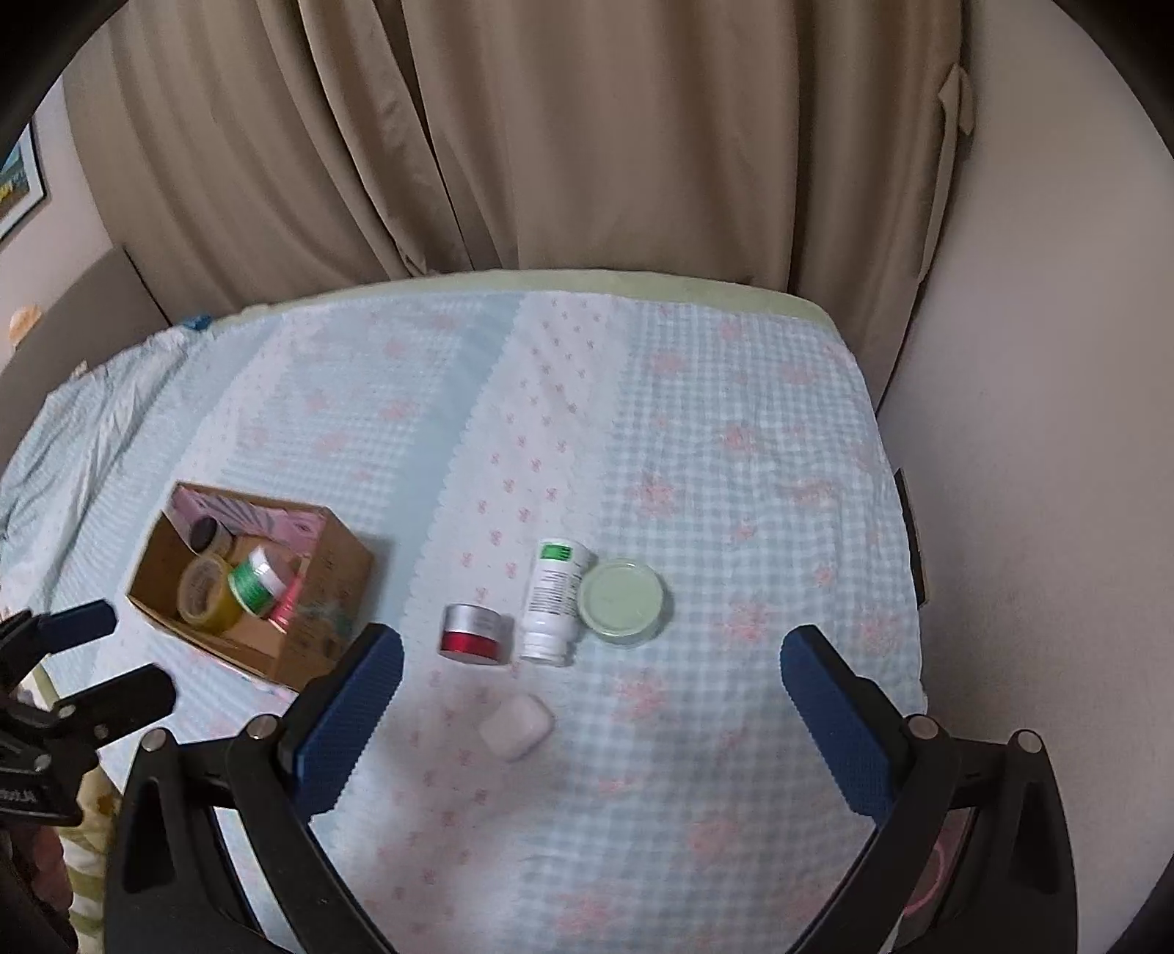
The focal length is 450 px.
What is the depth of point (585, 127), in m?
0.521
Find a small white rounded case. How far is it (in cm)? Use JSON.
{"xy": [516, 727], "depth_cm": 33.1}
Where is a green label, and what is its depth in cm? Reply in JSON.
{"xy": [552, 602], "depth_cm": 35.5}
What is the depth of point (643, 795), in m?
0.291
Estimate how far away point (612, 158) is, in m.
0.558
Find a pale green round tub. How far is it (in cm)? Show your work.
Location: (624, 602)
Edges: (577, 590), (663, 611)
Span in pixels = √((663 − 577)² + (611 − 590)²) = 89 px
Real span ≈ 7.2 cm
Depth = focal length × real span ÷ span in pixels = 450 × 7.2 ÷ 89 = 36.4 cm
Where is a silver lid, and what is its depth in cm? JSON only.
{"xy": [475, 625], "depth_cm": 34.8}
